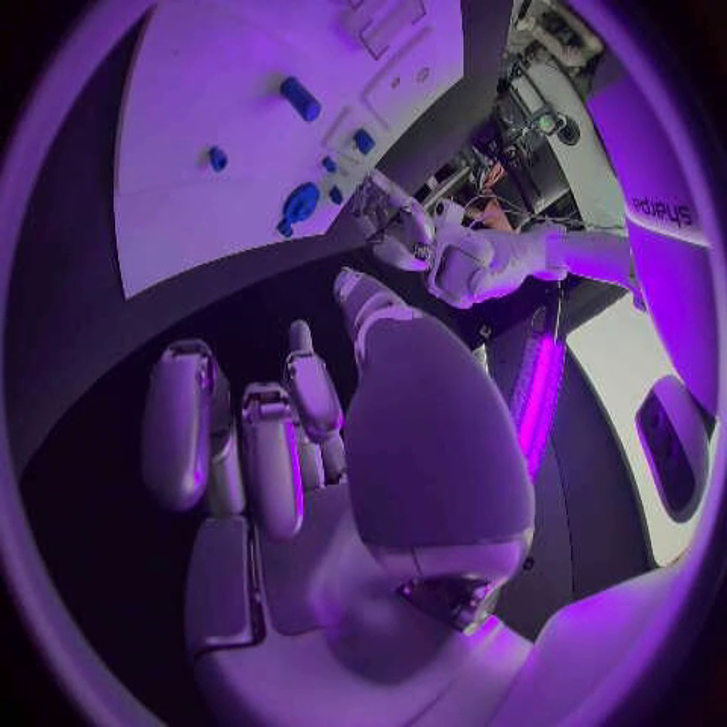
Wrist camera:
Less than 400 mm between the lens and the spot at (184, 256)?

yes

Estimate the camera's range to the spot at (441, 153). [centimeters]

approx. 42.8 cm

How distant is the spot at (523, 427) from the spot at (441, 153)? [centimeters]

approx. 61.8 cm

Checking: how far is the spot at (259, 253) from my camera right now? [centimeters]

approx. 30.5 cm

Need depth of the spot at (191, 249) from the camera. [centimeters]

approx. 17.2 cm

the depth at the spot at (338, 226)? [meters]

approx. 0.453 m

